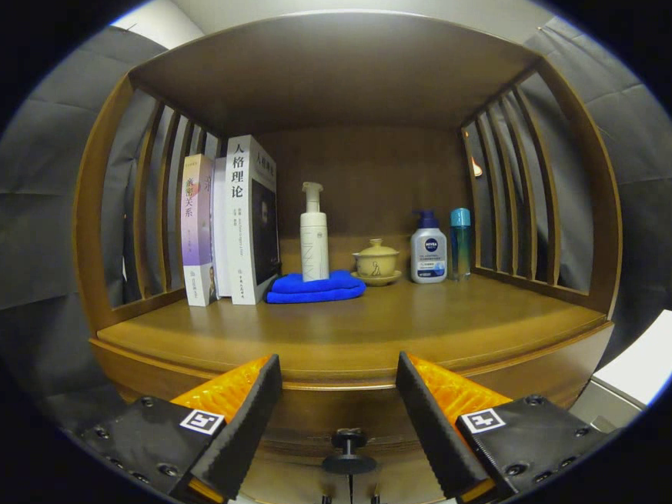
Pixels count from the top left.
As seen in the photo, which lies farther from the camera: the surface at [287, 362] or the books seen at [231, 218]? In this photo, of the surface at [287, 362] and the books seen at [231, 218], the more distant one is the books seen at [231, 218].
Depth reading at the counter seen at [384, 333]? The z-distance from the camera to the counter seen at [384, 333] is 212mm.
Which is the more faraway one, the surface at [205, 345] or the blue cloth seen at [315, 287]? Of the surface at [205, 345] and the blue cloth seen at [315, 287], the one with the larger depth is the blue cloth seen at [315, 287].
